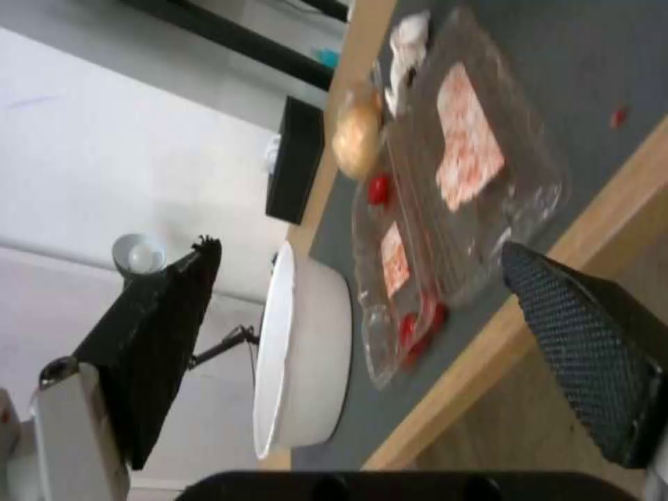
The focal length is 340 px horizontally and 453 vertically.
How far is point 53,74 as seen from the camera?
0.765m

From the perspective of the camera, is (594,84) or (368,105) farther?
(368,105)

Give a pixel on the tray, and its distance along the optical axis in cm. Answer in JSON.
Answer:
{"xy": [458, 208], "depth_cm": 29.0}

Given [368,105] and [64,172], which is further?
[64,172]

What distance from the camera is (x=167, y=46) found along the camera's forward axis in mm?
895

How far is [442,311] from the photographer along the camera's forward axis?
290 millimetres

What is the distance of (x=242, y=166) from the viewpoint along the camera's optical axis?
943mm

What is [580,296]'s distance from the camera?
3.40 inches

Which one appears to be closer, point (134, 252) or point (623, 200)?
point (623, 200)

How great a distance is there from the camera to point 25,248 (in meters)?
1.037

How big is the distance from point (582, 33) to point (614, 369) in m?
0.201

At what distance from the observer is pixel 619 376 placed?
0.074 metres

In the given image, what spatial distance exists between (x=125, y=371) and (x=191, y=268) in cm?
3.4

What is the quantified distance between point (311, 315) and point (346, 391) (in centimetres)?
9.3

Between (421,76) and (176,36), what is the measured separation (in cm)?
82.5

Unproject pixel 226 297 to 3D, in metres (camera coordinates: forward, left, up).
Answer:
(1.246, 0.395, -0.138)

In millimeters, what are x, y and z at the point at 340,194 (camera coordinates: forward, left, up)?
(615, -12, 72)

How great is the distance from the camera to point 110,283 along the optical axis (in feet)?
3.675
